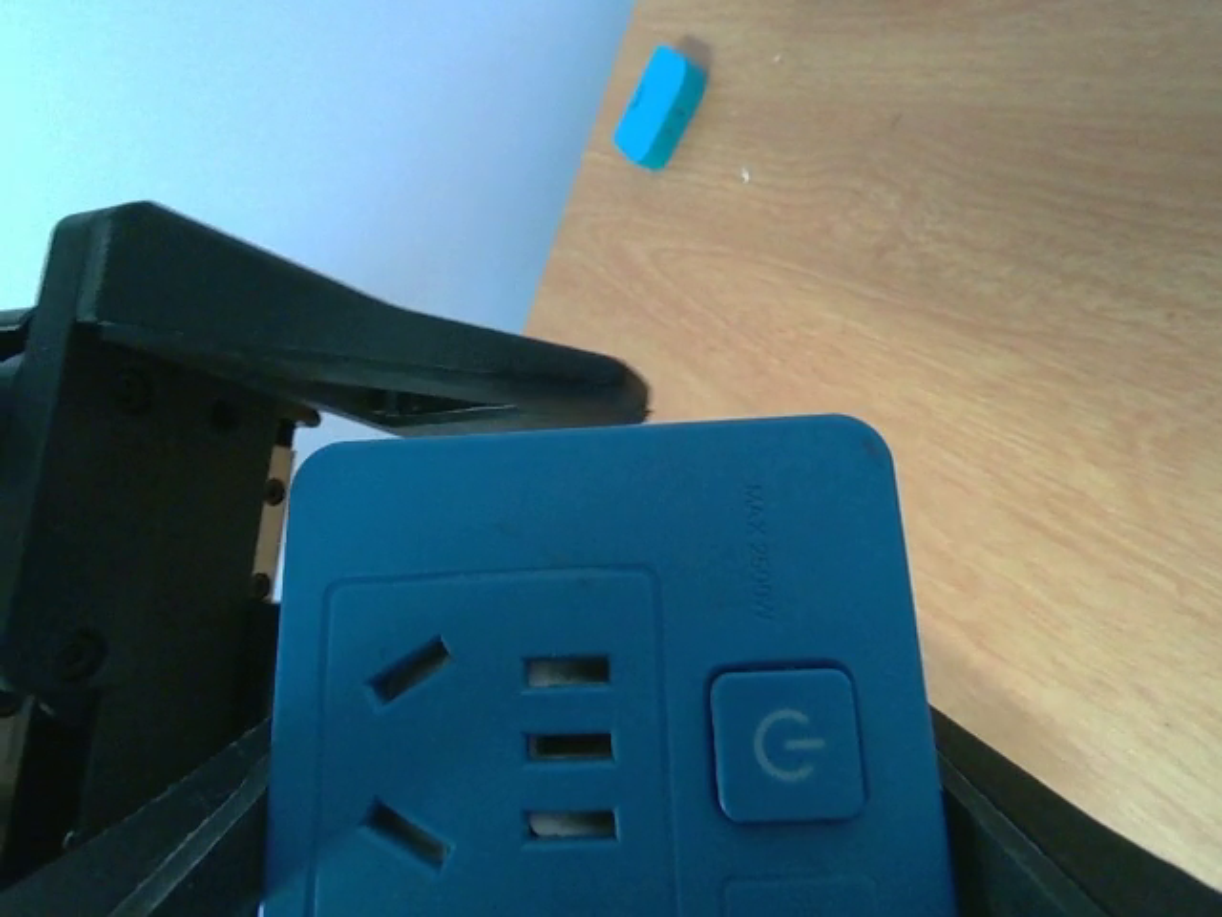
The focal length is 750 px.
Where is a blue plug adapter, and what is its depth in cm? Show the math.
Location: (600, 669)
Endpoints: (279, 666), (919, 666)
Size in pixels = 919 − 279 = 640 px
Real size ≈ 5.7 cm
Depth = focal length × real size / size in pixels = 750 × 5.7 / 640 = 6.7 cm
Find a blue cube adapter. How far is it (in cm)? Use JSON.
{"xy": [663, 104], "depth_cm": 43.6}
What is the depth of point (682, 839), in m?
0.06
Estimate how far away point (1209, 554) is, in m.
0.20
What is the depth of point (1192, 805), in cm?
19.3
